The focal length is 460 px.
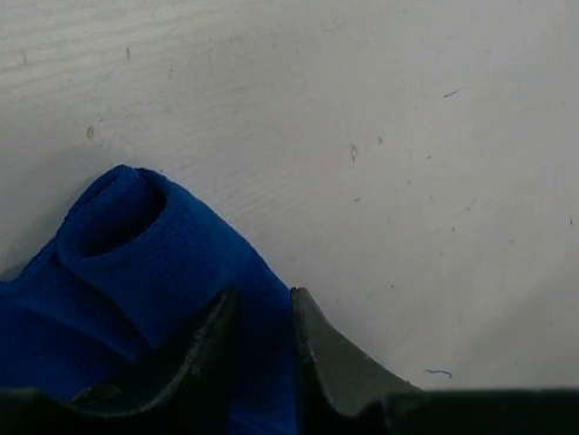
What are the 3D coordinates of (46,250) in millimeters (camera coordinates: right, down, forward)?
(-68, 9, 129)

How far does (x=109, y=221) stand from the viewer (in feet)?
0.431

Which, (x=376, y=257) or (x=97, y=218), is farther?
(x=376, y=257)

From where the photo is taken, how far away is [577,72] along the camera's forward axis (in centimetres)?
26.7

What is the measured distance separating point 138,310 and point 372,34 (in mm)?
138

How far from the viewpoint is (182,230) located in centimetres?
13.0

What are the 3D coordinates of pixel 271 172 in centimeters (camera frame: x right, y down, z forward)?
(-0.7, -1.7, 17.2)

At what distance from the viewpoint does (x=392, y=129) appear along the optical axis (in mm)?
199

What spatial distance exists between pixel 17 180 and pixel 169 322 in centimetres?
5.9

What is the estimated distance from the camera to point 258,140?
167 mm

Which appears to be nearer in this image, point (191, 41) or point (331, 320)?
point (191, 41)

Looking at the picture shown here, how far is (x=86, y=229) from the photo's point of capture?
128 millimetres

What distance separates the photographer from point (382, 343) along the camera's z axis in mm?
219

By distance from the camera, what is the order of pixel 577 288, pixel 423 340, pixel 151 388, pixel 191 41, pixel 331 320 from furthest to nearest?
pixel 577 288 → pixel 423 340 → pixel 331 320 → pixel 191 41 → pixel 151 388

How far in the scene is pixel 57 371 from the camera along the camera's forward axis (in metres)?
0.133

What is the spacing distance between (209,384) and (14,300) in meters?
0.066

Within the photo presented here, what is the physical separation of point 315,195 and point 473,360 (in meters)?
0.151

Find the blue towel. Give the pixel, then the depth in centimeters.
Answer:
(140, 250), 12.6 centimeters
